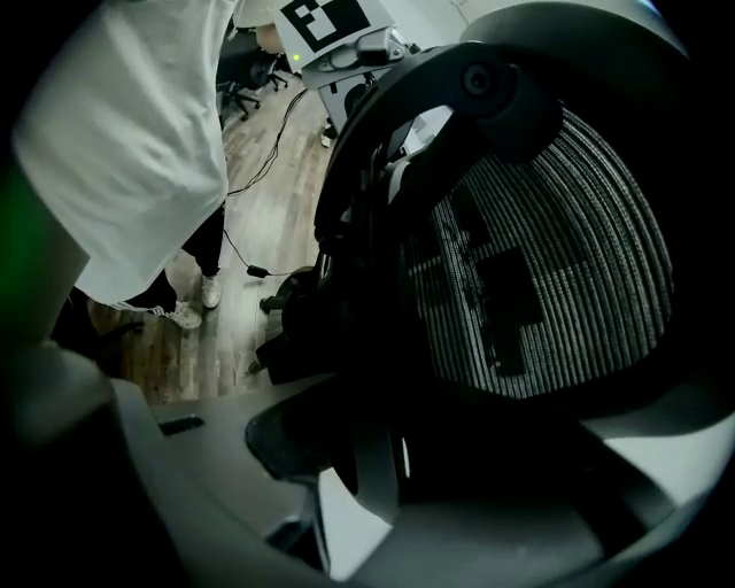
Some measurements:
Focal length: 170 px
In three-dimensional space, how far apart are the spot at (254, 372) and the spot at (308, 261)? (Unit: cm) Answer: 78.6 centimeters.
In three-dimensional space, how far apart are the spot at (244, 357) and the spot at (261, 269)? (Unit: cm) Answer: 48.0 centimeters.
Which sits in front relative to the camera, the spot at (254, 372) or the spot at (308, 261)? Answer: The spot at (254, 372).
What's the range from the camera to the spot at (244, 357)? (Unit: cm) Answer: 75.0 centimeters.
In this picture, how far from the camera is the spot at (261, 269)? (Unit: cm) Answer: 86.1 centimeters.
